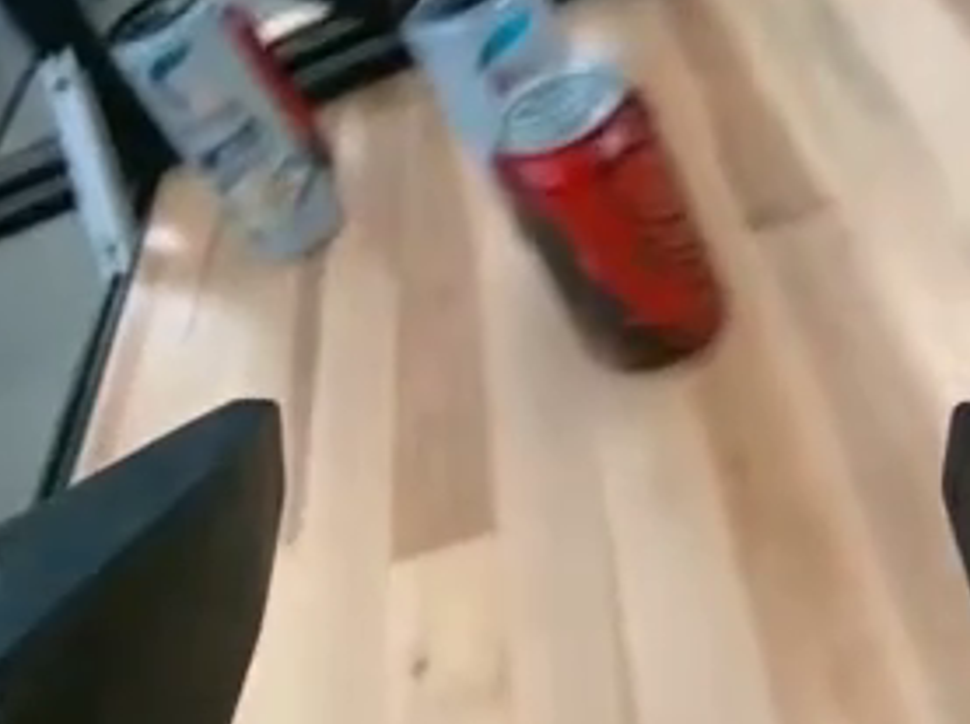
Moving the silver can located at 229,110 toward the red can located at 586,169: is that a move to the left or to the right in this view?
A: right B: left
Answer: A
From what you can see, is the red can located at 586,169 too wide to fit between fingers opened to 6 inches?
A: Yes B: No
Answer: B
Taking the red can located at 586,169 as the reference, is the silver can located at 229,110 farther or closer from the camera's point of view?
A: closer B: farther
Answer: B
